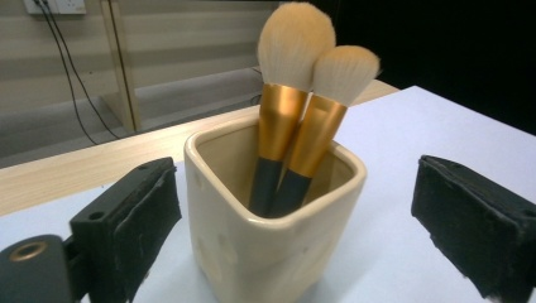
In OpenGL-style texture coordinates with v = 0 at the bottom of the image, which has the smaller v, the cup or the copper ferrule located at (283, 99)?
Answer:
the cup
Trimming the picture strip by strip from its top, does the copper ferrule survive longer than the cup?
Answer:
no
